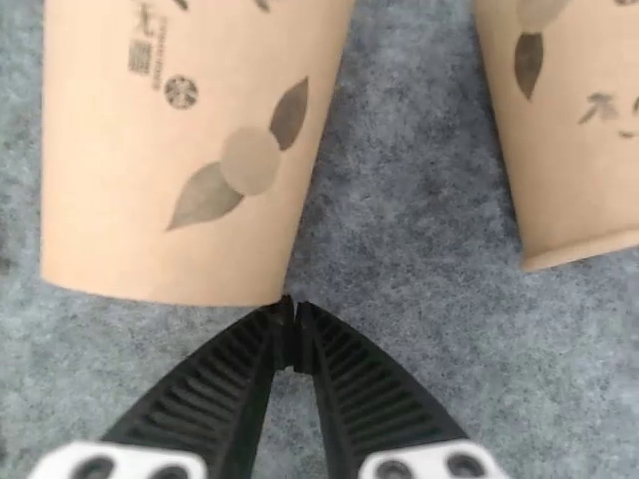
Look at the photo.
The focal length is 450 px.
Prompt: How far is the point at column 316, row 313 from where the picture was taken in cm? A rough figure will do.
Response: 12

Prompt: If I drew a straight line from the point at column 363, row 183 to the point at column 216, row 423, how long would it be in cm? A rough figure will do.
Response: 8

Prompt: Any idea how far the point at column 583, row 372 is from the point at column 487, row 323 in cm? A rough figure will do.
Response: 3

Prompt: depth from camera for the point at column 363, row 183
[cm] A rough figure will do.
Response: 14

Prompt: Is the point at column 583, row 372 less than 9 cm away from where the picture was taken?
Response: No

